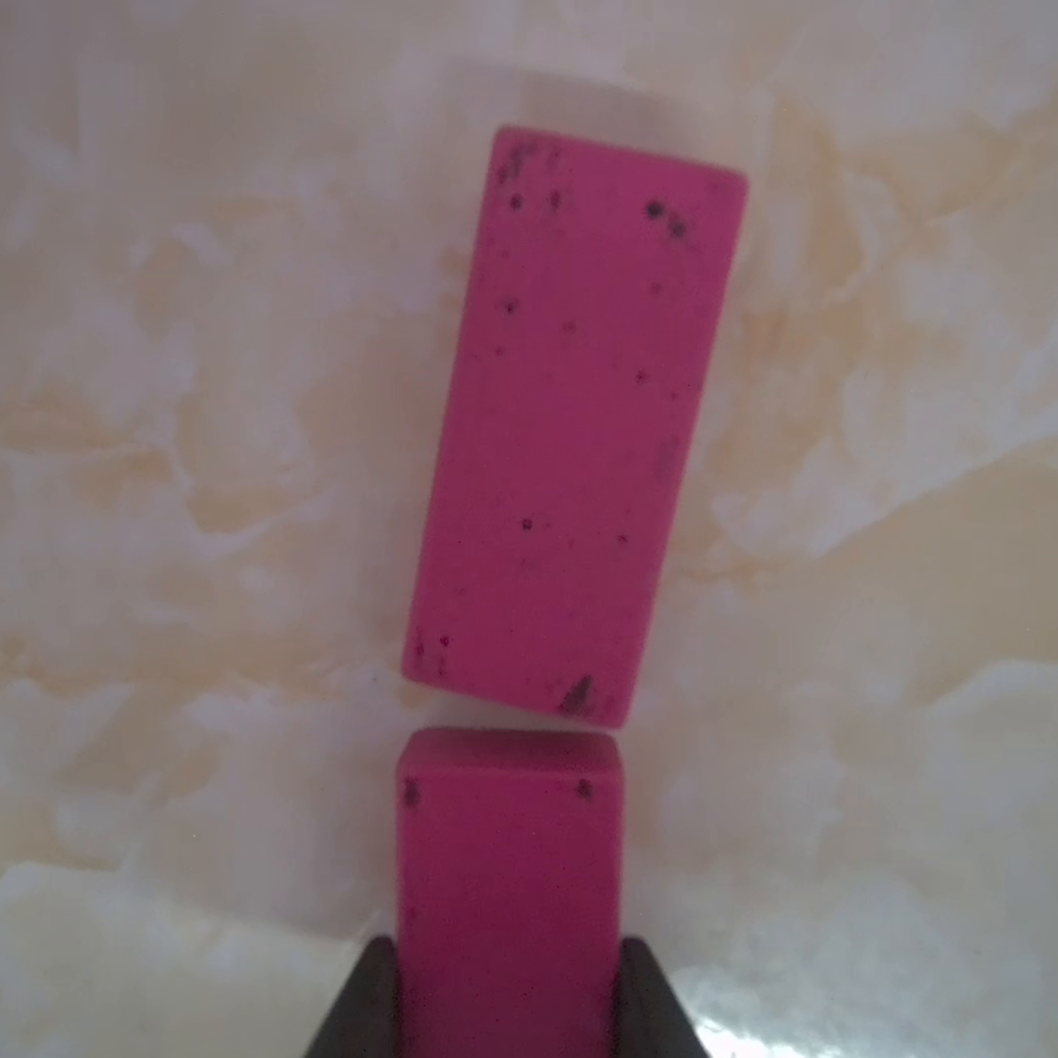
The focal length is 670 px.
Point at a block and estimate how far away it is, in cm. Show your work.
Pixel: (503, 801)
Edge pixels: (399, 961), (617, 961)
Span in pixels = 617 - 399 = 218 px
Physical span ≈ 2.7 cm
Distance = focal length × physical span / span in pixels = 670 × 2.7 / 218 = 8.3 cm
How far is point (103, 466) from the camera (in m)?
0.10
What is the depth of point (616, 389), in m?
0.07
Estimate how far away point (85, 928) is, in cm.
10.5
